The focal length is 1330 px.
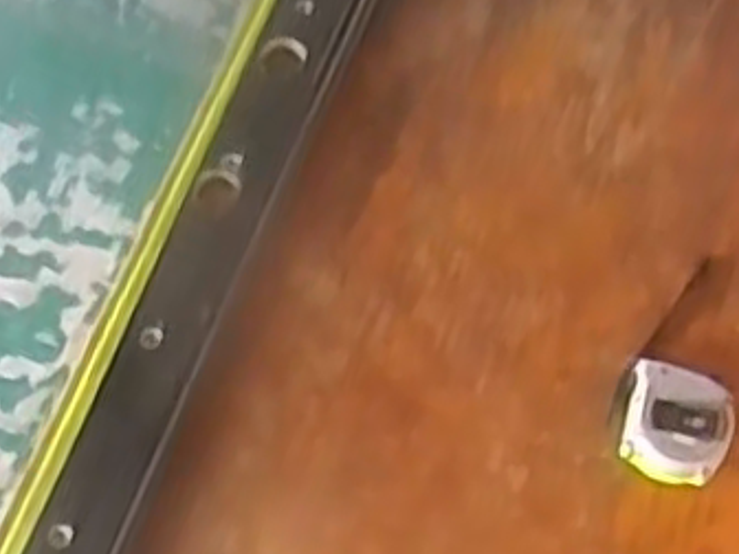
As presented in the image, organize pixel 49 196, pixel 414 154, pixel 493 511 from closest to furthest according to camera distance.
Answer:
pixel 493 511
pixel 414 154
pixel 49 196

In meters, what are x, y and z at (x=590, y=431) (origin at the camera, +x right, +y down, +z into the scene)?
(0.121, 0.085, 0.725)

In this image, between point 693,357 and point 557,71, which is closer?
point 693,357

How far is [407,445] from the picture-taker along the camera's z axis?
726 mm

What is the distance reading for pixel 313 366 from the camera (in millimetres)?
741

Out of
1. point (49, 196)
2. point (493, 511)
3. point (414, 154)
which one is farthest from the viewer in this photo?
point (49, 196)

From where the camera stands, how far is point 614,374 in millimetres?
737

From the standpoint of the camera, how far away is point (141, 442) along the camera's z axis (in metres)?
0.717

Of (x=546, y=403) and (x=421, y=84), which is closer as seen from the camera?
(x=546, y=403)

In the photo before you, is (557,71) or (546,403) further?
(557,71)

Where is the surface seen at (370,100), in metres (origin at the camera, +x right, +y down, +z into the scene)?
(0.001, -0.107, 0.810)

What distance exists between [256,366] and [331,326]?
0.159 feet

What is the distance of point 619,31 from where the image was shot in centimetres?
84.2

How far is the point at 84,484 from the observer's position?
702mm

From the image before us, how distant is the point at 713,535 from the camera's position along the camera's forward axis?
700 mm

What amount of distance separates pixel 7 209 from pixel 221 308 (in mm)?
969

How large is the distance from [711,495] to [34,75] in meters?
1.235

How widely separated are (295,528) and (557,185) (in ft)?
0.848

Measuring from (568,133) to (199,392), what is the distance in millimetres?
275

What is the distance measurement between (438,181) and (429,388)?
0.131m

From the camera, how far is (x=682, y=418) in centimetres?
69.9

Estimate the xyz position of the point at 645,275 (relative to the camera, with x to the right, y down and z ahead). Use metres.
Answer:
(0.159, -0.001, 0.765)

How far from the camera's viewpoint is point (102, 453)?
2.333ft
